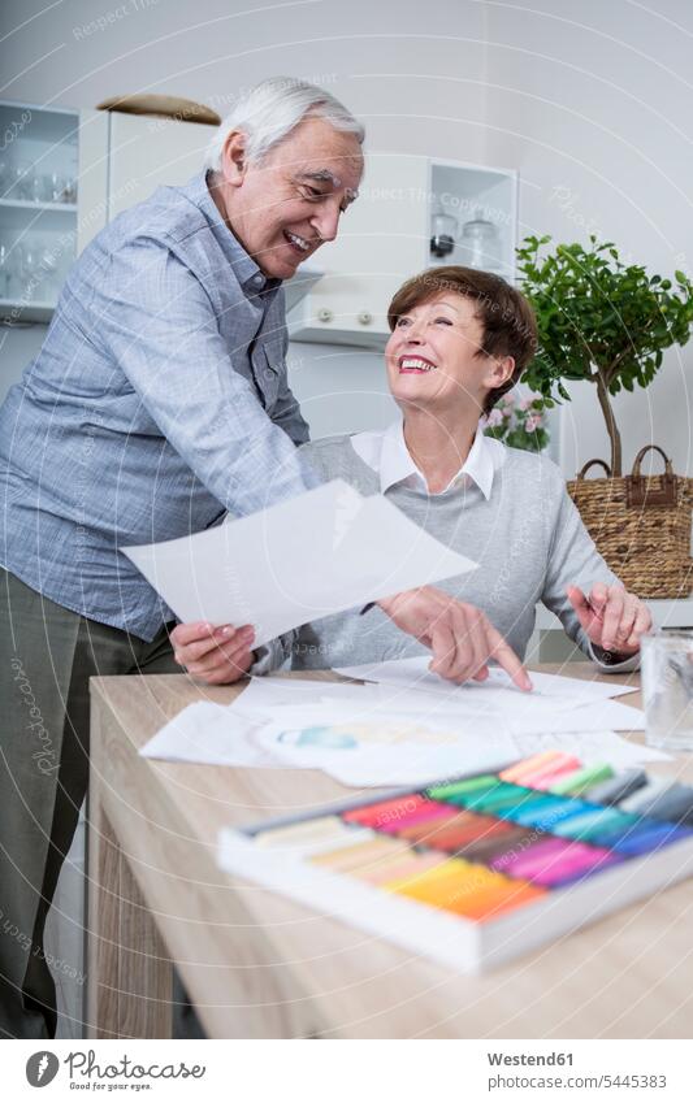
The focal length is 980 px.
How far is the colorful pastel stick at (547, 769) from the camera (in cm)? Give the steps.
Opposite edges: (525, 786), (573, 756)
Physical size ≈ 3.0 cm
Size in the image = √((573 − 525)² + (786 − 756)²) = 57 px
Depth = focal length × physical size ÷ size in the image = 980 × 3.0 ÷ 57 = 51.6 cm
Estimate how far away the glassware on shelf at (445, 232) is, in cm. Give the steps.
Opposite edges: (442, 210), (439, 261)
Physical size ≈ 12.2 cm
Size in the image = √((442 − 439)² + (261 − 210)²) = 51 px
Depth = focal length × physical size ÷ size in the image = 980 × 12.2 ÷ 51 = 234.4 cm
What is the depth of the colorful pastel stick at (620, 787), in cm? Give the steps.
Opposite edges: (590, 801), (645, 772)
Physical size ≈ 2.9 cm
Size in the image = √((645 − 590)² + (801 − 772)²) = 62 px
Depth = focal length × physical size ÷ size in the image = 980 × 2.9 ÷ 62 = 45.8 cm
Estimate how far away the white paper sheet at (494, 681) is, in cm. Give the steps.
Opposite edges: (358, 666), (627, 694)
Physical size ≈ 25.1 cm
Size in the image = √((627 − 358)² + (694 − 666)²) = 270 px
Depth = focal length × physical size ÷ size in the image = 980 × 25.1 ÷ 270 = 91.1 cm
